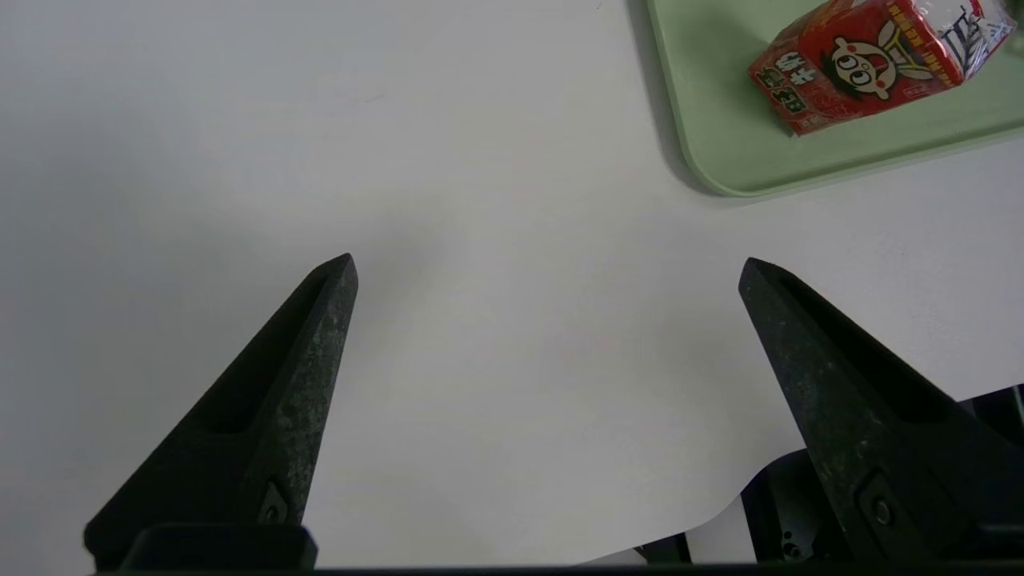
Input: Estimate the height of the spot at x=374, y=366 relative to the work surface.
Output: Measured up from the work surface, the spot at x=374, y=366 is at 0.0 in.
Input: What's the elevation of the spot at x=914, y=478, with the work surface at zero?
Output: The spot at x=914, y=478 is 7.8 in above the work surface.
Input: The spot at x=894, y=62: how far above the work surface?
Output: Relative to the work surface, the height of the spot at x=894, y=62 is 3.0 in.
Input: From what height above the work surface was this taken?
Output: The camera is 10.4 in above the work surface.
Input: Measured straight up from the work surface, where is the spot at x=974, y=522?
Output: Relative to the work surface, the height of the spot at x=974, y=522 is 8.2 in.
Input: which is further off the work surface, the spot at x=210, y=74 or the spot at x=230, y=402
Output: The one that's higher is the spot at x=230, y=402.
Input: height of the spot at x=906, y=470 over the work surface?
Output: Relative to the work surface, the height of the spot at x=906, y=470 is 7.8 in.
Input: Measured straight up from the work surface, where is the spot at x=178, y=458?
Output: Relative to the work surface, the height of the spot at x=178, y=458 is 7.5 in.
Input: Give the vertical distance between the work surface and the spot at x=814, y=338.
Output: The spot at x=814, y=338 is 6.9 in above the work surface.
